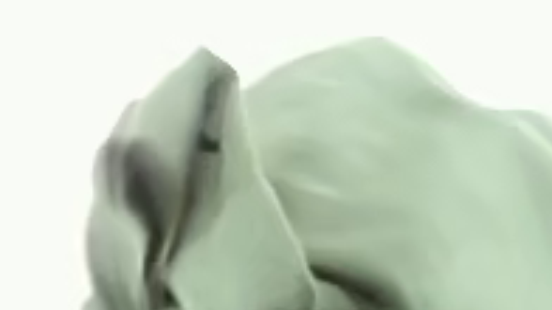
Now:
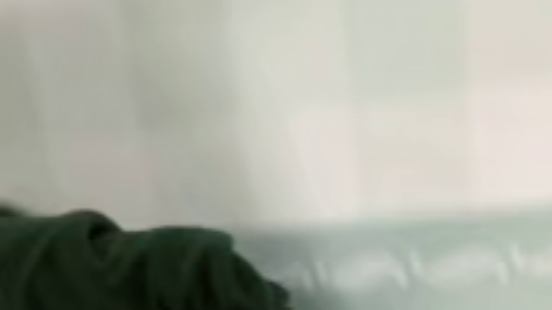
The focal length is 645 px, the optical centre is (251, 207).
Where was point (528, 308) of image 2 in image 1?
out of view
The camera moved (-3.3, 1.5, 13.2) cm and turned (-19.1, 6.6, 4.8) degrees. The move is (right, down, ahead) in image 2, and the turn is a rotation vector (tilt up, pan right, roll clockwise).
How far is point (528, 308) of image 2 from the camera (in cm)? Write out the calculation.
Match in image 1: out of view, so can't triangulate
Depth by eye ≈ 25.4 cm
